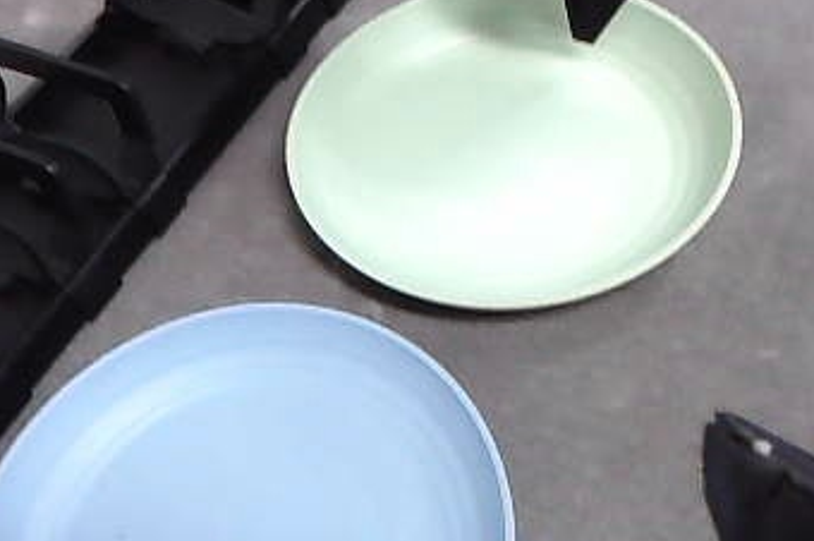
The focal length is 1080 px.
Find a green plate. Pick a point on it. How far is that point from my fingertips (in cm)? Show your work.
Where the fingertips would meet: pixel (340, 455), depth ≈ 13.3 cm
Green plate: pixel (484, 161), depth ≈ 50.1 cm
Forward = object depth − fingertip depth = 50.1 − 13.3 = 36.8 cm
Right of the fingertips ≈ 6.6 cm
Down from the fingertips ≈ -6.2 cm
Distance = √(forward² + right² + down²) = √(36.8² + 6.6² + (-6.2)²) = 37.9 cm
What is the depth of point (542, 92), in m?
0.52
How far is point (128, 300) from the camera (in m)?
0.49
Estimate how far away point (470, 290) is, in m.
0.45
